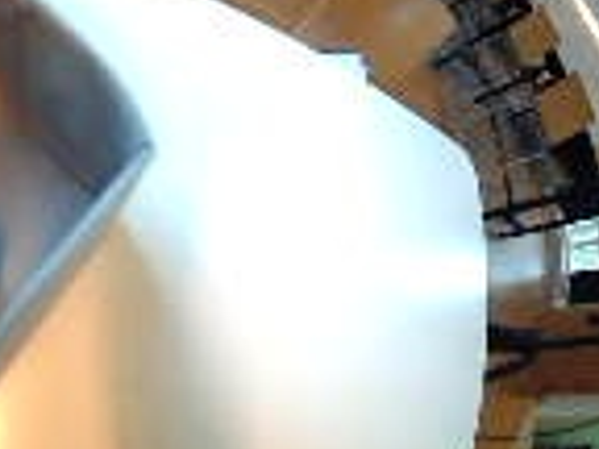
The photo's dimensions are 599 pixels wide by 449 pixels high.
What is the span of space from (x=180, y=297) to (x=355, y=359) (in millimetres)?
249

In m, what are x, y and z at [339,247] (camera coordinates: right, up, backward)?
(0.052, -0.030, -0.416)

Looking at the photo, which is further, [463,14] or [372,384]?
[463,14]

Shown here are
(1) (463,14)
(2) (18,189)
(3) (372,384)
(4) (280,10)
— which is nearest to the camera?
(2) (18,189)

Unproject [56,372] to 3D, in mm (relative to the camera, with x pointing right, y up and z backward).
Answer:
(-206, -136, -205)

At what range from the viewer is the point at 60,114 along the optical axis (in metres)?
0.161

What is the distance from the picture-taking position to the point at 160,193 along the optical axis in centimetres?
29.3

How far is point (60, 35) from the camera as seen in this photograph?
4.31 inches

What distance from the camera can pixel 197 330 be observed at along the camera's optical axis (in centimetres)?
29.0

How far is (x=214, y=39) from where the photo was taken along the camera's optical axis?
1.187 ft

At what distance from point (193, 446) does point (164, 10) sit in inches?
20.24

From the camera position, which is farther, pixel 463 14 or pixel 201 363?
pixel 463 14

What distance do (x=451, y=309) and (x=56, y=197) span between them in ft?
2.084

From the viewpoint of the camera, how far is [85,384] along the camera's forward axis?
0.218 meters

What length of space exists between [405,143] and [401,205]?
0.126m

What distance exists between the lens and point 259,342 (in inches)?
12.82

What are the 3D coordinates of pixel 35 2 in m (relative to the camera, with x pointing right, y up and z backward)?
(-0.126, 0.117, -0.098)

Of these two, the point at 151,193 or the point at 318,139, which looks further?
the point at 318,139

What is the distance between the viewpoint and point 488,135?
266.0 cm

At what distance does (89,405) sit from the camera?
0.215 meters

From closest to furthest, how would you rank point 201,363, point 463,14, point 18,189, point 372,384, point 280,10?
point 18,189, point 201,363, point 372,384, point 280,10, point 463,14

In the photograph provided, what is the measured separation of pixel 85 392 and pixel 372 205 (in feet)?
1.409

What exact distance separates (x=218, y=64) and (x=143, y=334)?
1.075 feet
